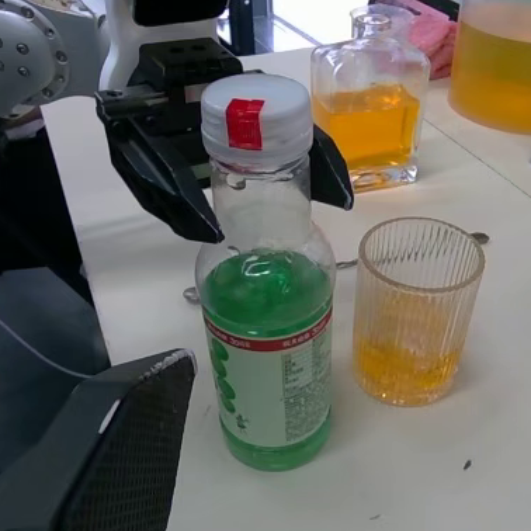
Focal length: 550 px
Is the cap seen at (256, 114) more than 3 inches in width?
Nope

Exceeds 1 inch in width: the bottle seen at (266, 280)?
Yep

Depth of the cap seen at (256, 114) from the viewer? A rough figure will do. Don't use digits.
Seven inches

